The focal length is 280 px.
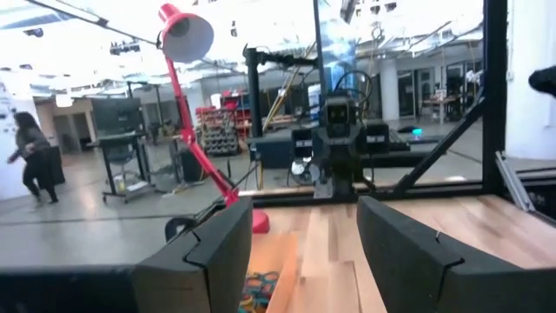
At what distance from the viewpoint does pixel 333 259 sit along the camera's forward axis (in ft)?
1.314

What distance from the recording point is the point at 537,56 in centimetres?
242.3

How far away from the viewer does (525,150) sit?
2703mm

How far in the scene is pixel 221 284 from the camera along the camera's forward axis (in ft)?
0.218

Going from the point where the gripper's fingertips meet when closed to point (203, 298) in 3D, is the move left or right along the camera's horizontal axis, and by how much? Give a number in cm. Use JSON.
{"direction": "left", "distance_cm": 2.6}

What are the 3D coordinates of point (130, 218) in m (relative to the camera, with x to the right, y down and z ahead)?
(-1.390, 0.552, 2.596)

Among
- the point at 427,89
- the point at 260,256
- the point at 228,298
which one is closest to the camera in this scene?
the point at 228,298

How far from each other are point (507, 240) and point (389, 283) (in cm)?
43.4

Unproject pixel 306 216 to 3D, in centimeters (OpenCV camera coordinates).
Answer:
(4.8, 10.8, 52.9)

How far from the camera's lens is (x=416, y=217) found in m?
0.478

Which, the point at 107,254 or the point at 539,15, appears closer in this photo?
the point at 107,254

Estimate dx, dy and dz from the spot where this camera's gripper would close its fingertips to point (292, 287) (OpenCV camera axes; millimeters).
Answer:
(5, 143, 246)

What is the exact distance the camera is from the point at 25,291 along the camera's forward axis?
3.5 cm

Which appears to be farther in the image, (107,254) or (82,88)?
(82,88)

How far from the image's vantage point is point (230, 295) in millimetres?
75

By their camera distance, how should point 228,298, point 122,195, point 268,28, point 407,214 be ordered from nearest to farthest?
1. point 228,298
2. point 407,214
3. point 122,195
4. point 268,28

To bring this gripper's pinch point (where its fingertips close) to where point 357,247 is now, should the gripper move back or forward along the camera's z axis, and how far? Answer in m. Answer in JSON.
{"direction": "forward", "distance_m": 0.311}

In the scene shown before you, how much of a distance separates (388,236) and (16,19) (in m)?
5.310

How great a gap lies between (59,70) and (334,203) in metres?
4.982

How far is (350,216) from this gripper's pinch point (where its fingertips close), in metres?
0.424

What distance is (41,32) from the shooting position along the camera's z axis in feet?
12.632

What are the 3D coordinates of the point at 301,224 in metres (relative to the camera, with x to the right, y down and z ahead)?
(0.037, 0.118, 0.506)

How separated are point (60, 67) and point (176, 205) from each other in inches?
120.72

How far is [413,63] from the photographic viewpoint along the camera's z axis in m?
3.449

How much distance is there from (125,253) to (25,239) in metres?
1.189

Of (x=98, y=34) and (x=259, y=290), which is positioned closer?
(x=259, y=290)

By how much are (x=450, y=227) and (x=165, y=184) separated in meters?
3.422
